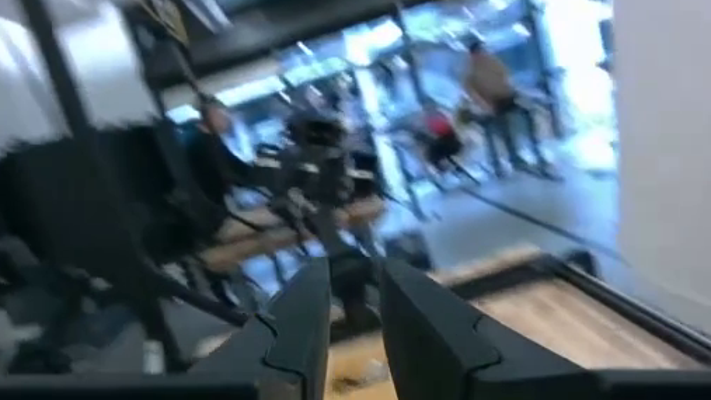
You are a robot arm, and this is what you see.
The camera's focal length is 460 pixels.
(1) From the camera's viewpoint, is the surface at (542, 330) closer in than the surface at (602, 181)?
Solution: Yep
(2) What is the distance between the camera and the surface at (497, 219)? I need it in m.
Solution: 3.31 m
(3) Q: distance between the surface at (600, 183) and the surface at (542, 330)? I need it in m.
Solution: 3.29 m
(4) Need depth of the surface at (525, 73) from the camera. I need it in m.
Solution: 4.08 m
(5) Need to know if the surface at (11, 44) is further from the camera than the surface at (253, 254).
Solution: Yep
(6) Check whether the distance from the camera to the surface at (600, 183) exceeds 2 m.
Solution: Yep
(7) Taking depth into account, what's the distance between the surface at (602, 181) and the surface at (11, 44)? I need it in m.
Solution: 4.45 m
